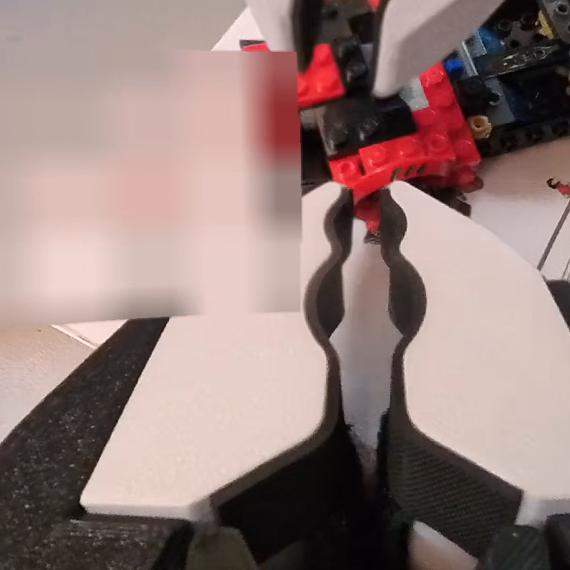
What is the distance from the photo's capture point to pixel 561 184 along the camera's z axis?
0.158m

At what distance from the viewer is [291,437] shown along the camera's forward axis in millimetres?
73

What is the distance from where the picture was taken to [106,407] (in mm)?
81

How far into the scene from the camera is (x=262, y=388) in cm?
8.1

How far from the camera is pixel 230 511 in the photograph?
0.069 metres

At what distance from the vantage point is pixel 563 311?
0.084 meters

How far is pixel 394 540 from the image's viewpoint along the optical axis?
0.137 m
